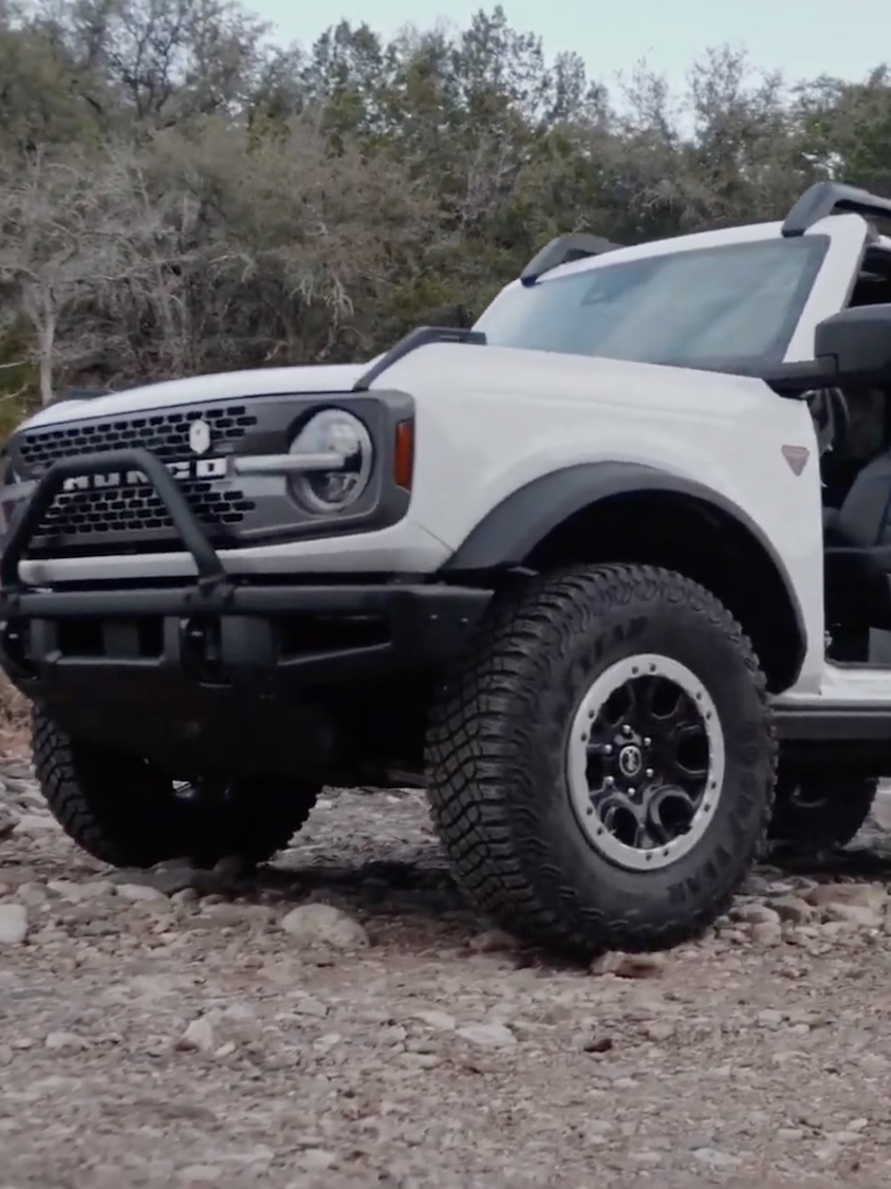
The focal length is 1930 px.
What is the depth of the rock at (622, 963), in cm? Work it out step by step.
Edge pixels: (591, 962), (663, 968)
Physical size ≈ 14.6 cm
Size in pixels = √((663 - 591)² + (968 - 962)²) = 72 px
Distance from the camera = focal length · physical size / size in pixels = 1930 · 14.6 / 72 = 391.4 cm
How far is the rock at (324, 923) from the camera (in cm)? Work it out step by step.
Edge pixels: (279, 921), (369, 940)
Physical size ≈ 19.7 cm
Size in pixels = √((369 - 279)² + (940 - 921)²) = 92 px
Distance from the camera = focal length · physical size / size in pixels = 1930 · 19.7 / 92 = 413.3 cm
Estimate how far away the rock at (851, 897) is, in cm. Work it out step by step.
Edge pixels: (807, 894), (886, 898)
Physical size ≈ 19.9 cm
Size in pixels = √((886 - 807)² + (898 - 894)²) = 79 px
Distance from the camera = focal length · physical size / size in pixels = 1930 · 19.9 / 79 = 486.2 cm
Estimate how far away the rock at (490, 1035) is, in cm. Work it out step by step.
Edge pixels: (458, 1035), (513, 1033)
Physical size ≈ 9.5 cm
Size in pixels = √((513 - 458)² + (1035 - 1033)²) = 55 px
Distance from the camera = focal length · physical size / size in pixels = 1930 · 9.5 / 55 = 333.4 cm
